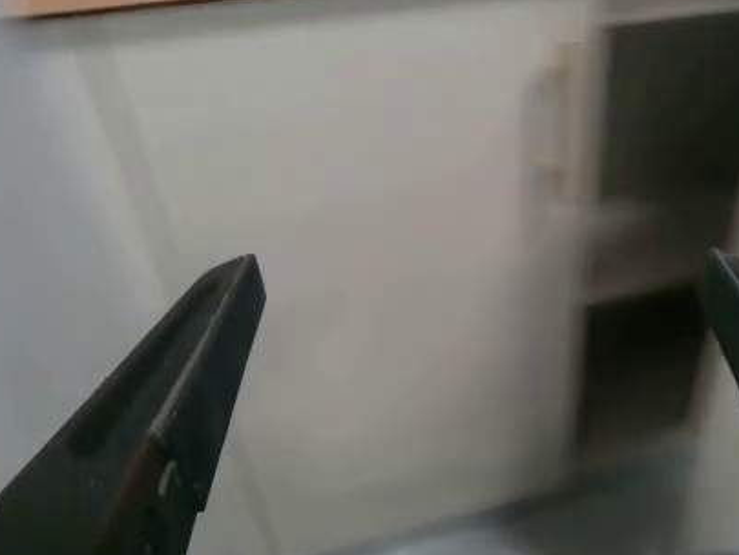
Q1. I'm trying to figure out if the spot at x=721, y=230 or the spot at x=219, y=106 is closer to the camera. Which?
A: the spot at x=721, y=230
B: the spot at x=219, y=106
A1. B

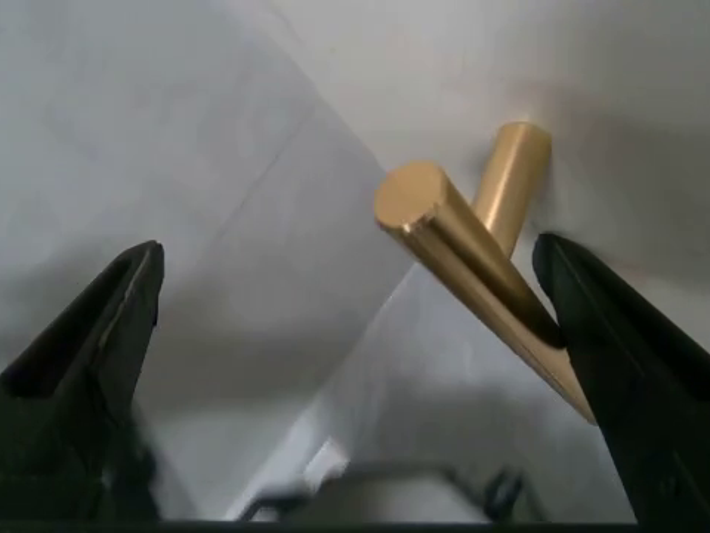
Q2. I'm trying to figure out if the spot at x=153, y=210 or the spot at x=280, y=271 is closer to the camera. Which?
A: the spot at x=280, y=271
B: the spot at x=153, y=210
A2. B

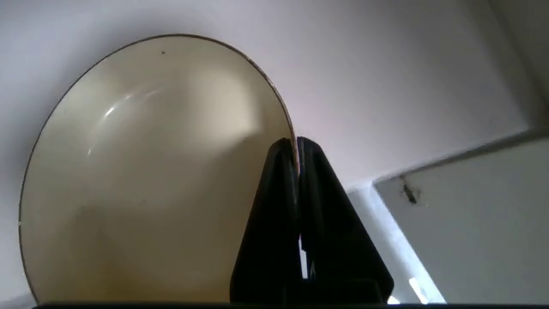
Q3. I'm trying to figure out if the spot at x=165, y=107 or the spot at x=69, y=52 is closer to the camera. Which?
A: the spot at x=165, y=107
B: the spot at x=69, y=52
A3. A

